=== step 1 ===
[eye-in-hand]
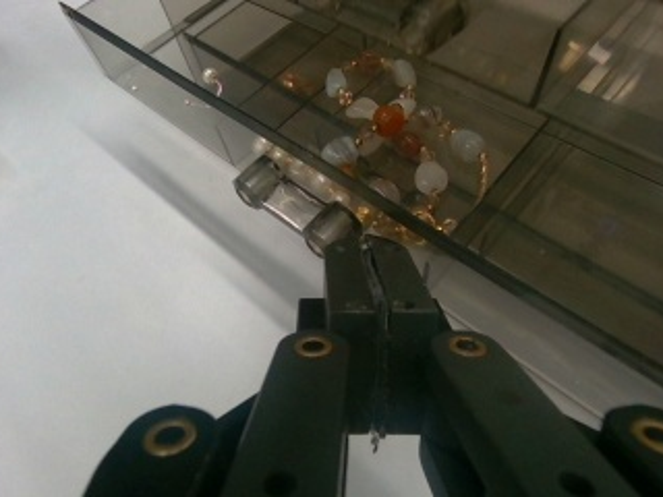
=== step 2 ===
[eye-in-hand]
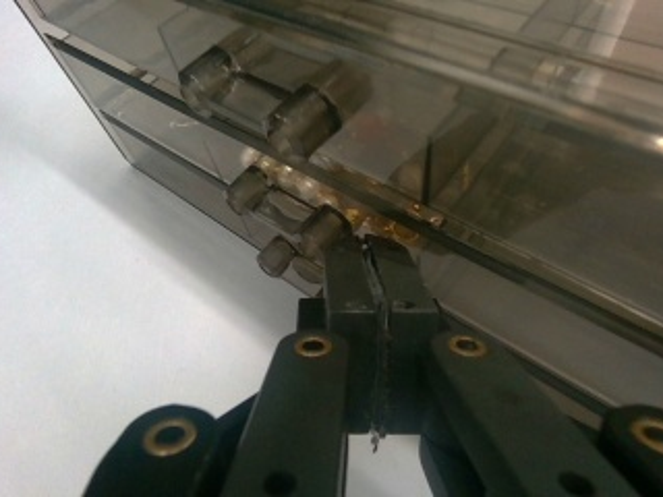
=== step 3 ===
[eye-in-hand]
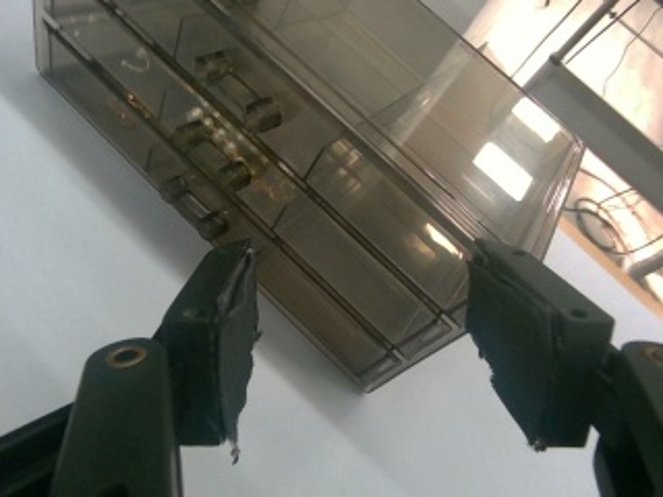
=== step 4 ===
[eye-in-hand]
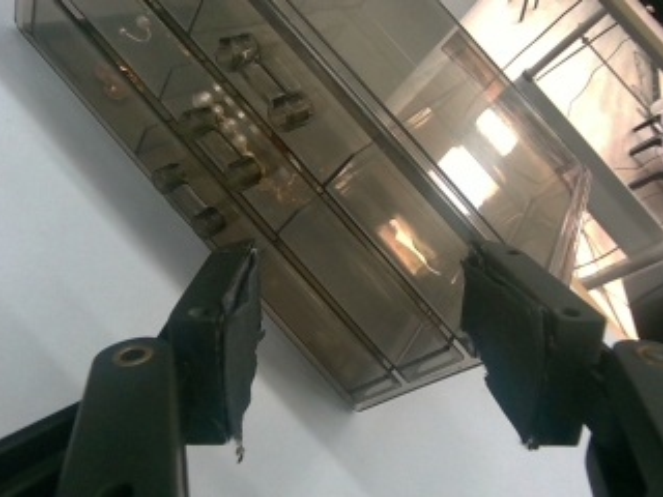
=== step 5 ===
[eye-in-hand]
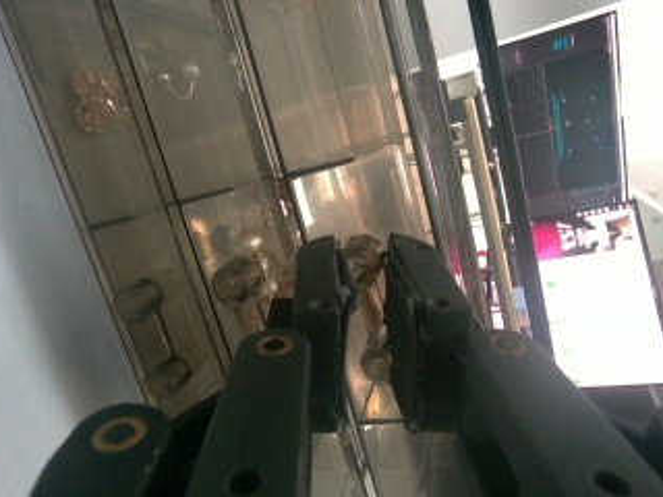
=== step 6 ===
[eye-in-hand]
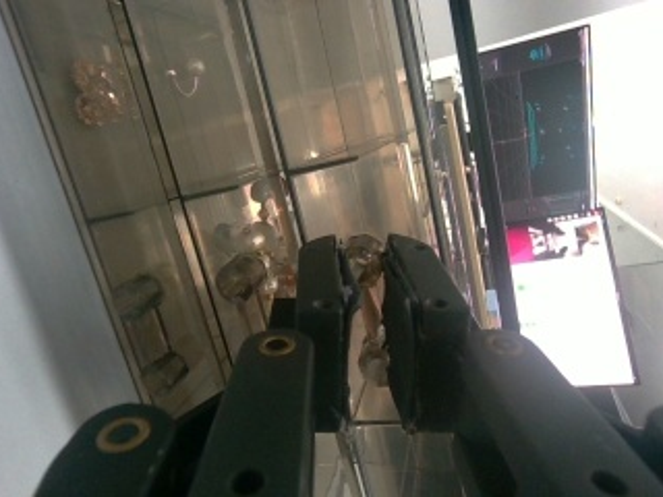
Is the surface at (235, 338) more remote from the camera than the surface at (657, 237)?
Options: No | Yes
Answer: No
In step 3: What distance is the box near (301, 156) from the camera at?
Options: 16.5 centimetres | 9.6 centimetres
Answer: 16.5 centimetres
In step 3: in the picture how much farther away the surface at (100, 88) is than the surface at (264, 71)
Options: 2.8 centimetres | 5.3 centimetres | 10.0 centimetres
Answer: 5.3 centimetres
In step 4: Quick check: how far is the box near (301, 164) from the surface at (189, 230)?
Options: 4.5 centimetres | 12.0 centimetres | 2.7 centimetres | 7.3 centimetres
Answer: 7.3 centimetres
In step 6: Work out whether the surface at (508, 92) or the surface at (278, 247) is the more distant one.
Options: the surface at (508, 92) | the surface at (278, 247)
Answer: the surface at (508, 92)
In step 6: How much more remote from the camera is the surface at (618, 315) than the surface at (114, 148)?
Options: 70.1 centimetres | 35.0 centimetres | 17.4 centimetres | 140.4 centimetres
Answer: 140.4 centimetres
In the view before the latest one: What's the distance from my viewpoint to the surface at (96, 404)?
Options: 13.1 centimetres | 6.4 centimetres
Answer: 13.1 centimetres
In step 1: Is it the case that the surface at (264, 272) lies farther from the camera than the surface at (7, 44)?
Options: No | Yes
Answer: No
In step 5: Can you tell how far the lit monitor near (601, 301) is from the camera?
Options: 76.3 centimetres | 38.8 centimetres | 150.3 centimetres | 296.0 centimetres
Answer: 150.3 centimetres
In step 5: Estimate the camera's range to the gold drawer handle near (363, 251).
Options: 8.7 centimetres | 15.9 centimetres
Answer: 8.7 centimetres
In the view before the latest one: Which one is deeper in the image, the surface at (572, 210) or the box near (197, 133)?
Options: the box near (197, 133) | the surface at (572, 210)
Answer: the surface at (572, 210)
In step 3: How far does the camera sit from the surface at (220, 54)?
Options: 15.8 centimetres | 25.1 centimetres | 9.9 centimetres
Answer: 15.8 centimetres
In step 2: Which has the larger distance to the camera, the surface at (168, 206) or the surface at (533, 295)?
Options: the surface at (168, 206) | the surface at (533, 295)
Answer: the surface at (168, 206)
